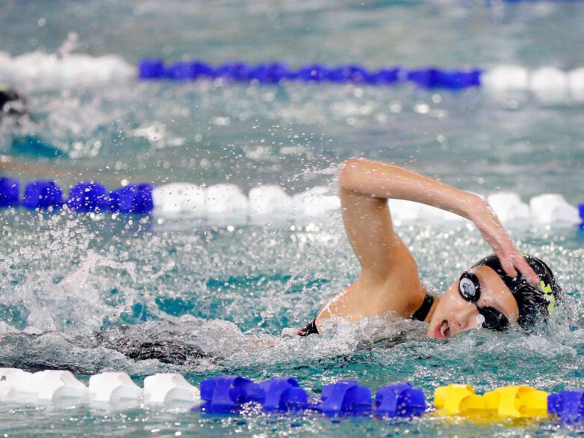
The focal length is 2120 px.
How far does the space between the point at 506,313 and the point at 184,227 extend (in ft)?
11.6

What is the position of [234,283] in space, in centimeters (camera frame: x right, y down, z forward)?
(-20, 23, 751)

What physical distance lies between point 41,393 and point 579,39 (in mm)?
9558

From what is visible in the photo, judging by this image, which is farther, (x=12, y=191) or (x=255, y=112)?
(x=255, y=112)

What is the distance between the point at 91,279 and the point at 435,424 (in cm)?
227

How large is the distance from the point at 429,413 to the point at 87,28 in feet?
34.3

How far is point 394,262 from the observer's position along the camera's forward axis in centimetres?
556

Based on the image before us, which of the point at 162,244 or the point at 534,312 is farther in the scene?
the point at 162,244

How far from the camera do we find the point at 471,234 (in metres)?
8.52

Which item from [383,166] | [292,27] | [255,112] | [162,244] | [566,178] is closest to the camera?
[383,166]

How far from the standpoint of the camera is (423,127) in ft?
36.9

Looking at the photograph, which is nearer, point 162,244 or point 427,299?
point 427,299

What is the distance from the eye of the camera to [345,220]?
5.51 m

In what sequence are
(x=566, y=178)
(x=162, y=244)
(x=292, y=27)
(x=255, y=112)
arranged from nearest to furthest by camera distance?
(x=162, y=244) < (x=566, y=178) < (x=255, y=112) < (x=292, y=27)

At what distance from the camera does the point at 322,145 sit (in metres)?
10.4

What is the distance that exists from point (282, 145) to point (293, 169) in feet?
2.89

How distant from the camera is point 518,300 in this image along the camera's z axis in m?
5.32

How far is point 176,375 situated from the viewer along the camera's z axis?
5518 millimetres

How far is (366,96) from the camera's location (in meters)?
12.4

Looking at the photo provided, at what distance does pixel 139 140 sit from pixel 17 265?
131 inches

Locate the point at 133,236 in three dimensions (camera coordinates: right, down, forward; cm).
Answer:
(-63, 7, 838)

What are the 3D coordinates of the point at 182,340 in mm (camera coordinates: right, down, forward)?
(-313, 348, 6041)

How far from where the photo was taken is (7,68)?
1350 cm
